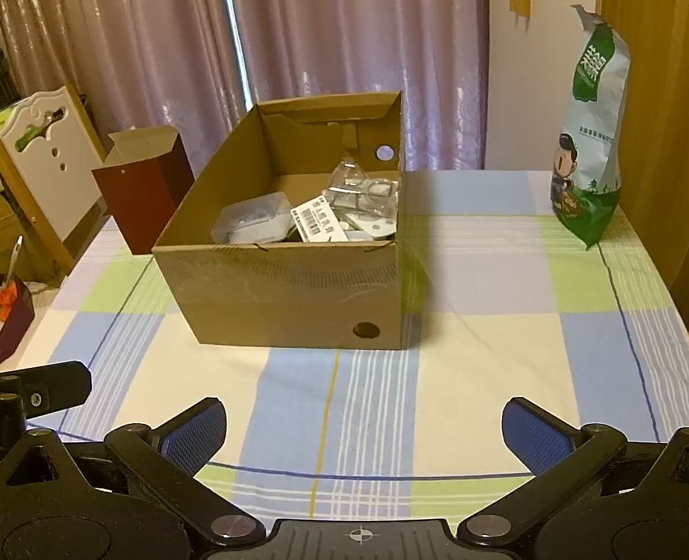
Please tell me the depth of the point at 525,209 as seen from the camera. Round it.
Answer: 21 inches
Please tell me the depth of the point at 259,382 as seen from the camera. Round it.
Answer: 15 inches
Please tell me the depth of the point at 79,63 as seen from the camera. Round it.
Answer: 52 inches
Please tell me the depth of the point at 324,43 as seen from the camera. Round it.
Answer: 50 inches
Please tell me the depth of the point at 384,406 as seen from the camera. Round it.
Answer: 14 inches
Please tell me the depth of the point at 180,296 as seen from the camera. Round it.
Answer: 15 inches
